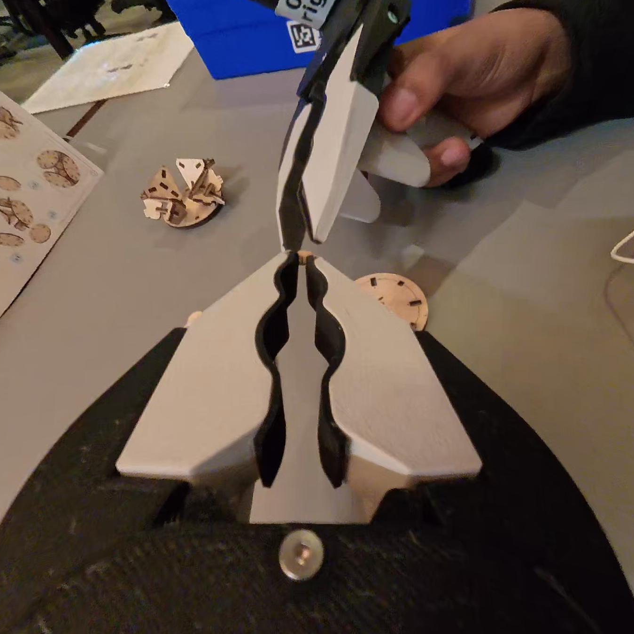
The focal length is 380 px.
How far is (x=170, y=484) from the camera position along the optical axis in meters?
0.06

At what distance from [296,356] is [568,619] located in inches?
6.91

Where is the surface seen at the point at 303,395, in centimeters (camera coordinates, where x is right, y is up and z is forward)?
(-0.8, -4.1, 20.4)

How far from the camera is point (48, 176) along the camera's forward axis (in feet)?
1.12

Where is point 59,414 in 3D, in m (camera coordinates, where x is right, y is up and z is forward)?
(-0.161, -0.060, 0.236)

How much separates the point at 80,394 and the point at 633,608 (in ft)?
0.89

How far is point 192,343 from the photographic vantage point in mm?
91

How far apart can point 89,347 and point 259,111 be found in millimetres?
276

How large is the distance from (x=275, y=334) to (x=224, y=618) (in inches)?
2.31

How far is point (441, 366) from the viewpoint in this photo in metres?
0.09

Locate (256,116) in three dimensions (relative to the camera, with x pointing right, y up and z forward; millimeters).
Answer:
(-62, 205, 370)

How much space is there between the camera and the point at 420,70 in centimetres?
16.9

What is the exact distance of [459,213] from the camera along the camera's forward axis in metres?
0.24

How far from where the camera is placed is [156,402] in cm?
7.7

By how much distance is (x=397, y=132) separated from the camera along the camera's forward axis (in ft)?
0.57

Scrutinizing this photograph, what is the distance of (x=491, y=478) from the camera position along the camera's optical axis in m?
0.07

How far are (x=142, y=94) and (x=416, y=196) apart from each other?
1.371ft

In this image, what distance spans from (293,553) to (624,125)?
32.1cm
